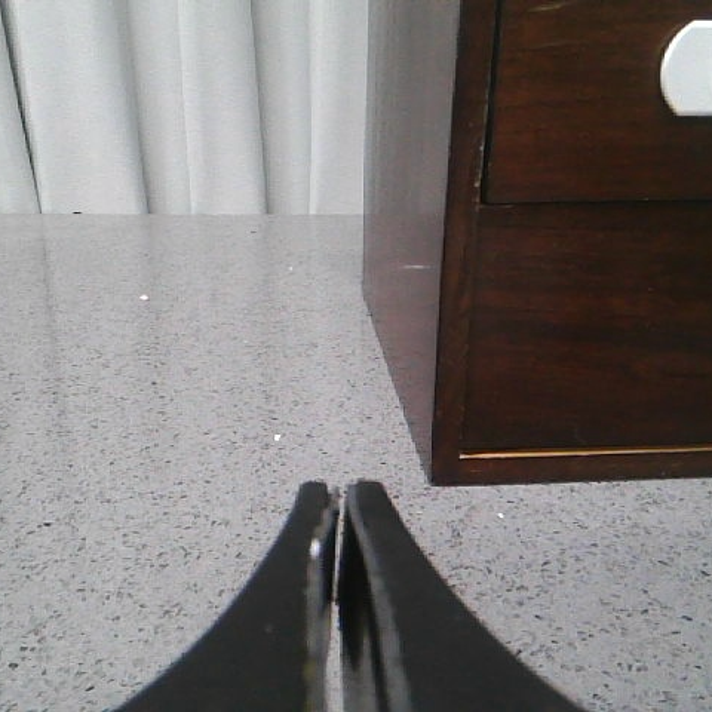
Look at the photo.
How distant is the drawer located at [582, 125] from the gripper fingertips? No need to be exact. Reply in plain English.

Something like 7 in.

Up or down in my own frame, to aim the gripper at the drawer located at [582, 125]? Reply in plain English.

Shift up.

